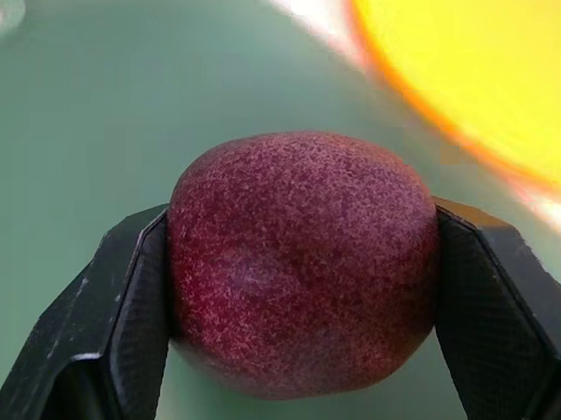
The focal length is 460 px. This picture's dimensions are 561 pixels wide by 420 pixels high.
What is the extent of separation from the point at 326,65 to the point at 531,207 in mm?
93

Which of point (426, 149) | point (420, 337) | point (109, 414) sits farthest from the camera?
point (426, 149)

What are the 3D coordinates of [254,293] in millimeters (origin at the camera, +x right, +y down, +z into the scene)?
(-4, 13, 75)

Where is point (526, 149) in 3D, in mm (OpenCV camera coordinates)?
(92, -23, 178)

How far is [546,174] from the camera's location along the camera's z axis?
17.2 cm

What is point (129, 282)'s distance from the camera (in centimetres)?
6.6

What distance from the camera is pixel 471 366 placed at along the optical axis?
0.078 meters

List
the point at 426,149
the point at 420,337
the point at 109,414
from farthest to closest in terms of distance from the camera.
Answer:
the point at 426,149
the point at 420,337
the point at 109,414

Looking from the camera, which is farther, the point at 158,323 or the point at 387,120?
the point at 387,120

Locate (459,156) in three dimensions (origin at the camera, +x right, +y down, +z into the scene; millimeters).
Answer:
(66, -20, 175)

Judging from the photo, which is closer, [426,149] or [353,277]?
[353,277]

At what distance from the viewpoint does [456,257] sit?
0.270 ft

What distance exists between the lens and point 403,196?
0.275 ft

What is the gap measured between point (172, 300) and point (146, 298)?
0.038ft

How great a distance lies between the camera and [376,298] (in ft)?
0.254

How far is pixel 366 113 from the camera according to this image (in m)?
0.179

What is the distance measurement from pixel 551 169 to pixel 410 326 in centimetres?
12.3

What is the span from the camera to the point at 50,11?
0.591 ft

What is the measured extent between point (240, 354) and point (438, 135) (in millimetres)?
133

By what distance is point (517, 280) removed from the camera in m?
0.068

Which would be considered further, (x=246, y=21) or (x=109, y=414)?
(x=246, y=21)

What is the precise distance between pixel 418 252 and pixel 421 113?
11.5 centimetres
